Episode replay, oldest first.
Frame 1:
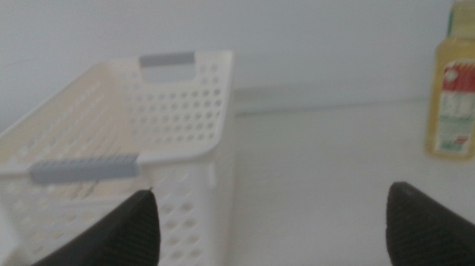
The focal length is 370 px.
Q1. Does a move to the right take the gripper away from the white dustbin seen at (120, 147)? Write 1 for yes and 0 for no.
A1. 1

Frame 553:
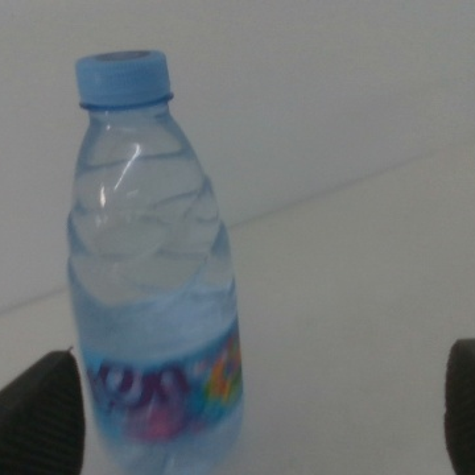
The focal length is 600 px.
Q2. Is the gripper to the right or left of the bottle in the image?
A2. right

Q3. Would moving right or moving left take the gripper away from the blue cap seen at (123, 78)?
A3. right

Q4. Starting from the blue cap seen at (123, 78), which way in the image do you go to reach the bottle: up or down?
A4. down

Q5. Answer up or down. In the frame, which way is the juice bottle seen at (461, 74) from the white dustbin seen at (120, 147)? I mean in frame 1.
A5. up

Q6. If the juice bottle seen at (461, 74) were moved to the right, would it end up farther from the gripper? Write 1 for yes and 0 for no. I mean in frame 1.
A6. 1

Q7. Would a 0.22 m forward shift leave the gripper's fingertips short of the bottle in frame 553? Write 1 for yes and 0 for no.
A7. 0

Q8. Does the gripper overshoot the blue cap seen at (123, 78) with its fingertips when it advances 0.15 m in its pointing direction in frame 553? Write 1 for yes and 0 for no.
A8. 1

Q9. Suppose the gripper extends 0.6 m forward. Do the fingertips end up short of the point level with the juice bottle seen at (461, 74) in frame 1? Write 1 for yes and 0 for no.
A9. 0

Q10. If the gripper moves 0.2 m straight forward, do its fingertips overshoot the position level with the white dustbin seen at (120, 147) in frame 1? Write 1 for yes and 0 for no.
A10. 0

